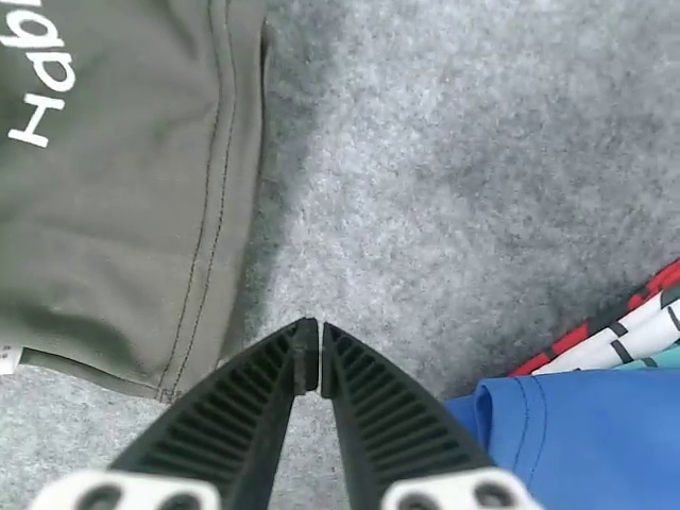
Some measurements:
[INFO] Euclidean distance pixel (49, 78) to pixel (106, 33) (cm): 2.8
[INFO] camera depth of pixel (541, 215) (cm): 20.1
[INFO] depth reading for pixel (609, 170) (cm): 19.5
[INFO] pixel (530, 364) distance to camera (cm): 22.1
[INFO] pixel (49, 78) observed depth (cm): 17.8
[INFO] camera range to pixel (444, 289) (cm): 21.1
